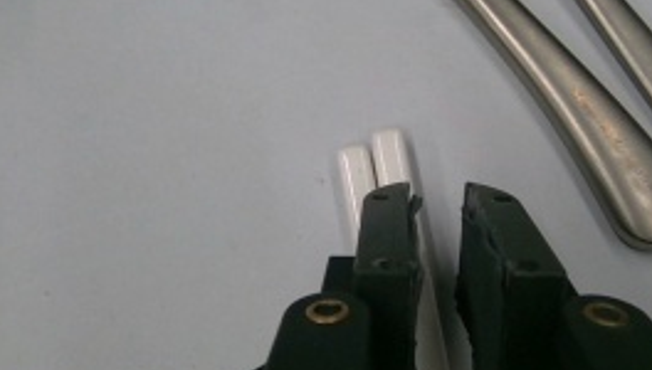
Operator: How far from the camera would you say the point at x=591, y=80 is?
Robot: The camera is 121 mm from the point at x=591, y=80.
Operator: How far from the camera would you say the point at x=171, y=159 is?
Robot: The camera is 134 mm from the point at x=171, y=159.
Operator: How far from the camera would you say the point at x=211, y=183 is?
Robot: The camera is 130 mm from the point at x=211, y=183.
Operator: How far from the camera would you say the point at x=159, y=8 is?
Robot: The camera is 150 mm from the point at x=159, y=8.
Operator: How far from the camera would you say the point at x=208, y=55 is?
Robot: The camera is 143 mm from the point at x=208, y=55.
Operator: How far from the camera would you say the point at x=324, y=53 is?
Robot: The camera is 138 mm from the point at x=324, y=53.
